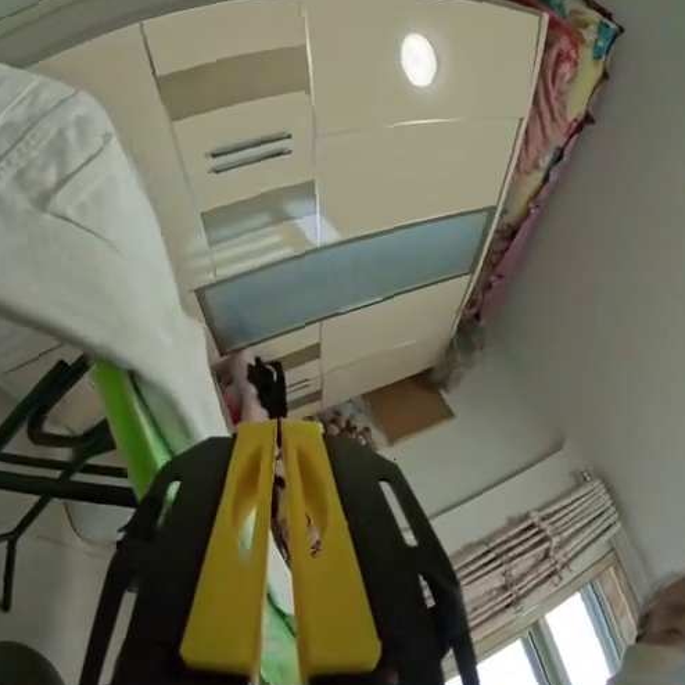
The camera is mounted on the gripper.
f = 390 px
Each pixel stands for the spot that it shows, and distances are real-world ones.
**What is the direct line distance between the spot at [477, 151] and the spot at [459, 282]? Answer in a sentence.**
The estimated distance from the spot at [459, 282] to the spot at [477, 151] is 94 cm.

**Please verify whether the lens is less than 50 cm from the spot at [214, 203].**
No

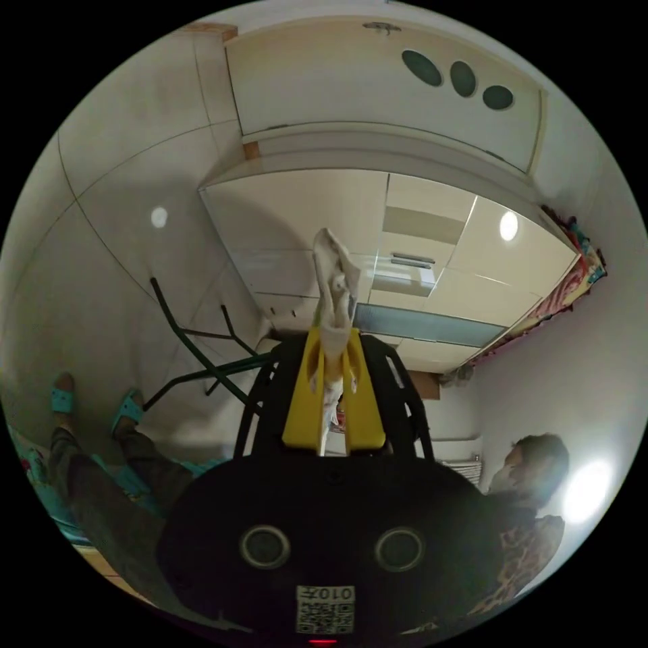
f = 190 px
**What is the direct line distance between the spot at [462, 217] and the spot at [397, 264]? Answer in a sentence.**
The estimated distance from the spot at [397, 264] to the spot at [462, 217] is 47 cm.

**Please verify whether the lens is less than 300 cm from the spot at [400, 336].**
Yes

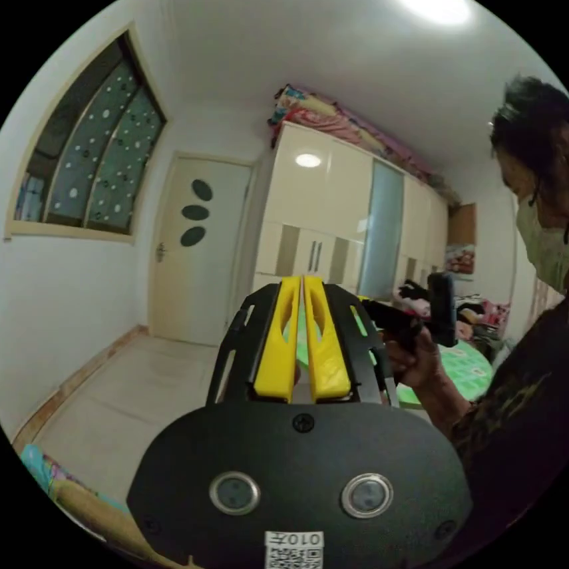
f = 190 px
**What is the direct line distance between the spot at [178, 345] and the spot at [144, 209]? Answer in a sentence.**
The estimated distance from the spot at [144, 209] to the spot at [178, 345] is 163 cm.

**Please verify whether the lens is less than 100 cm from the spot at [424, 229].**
No

